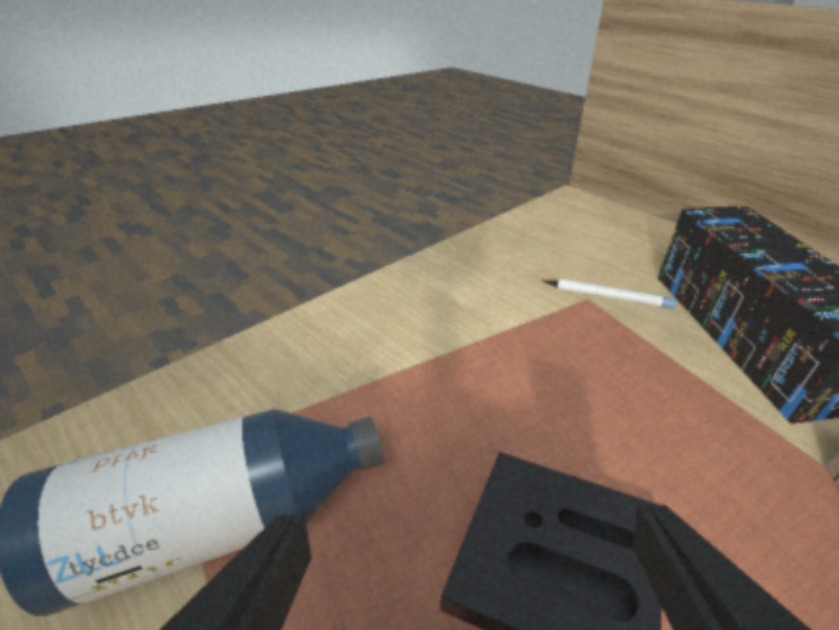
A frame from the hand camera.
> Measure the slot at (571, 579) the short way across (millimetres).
23
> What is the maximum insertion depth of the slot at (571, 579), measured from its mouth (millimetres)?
11
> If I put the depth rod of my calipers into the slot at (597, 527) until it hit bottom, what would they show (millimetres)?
9
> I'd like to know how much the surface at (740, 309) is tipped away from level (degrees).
90
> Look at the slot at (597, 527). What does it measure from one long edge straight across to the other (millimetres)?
11
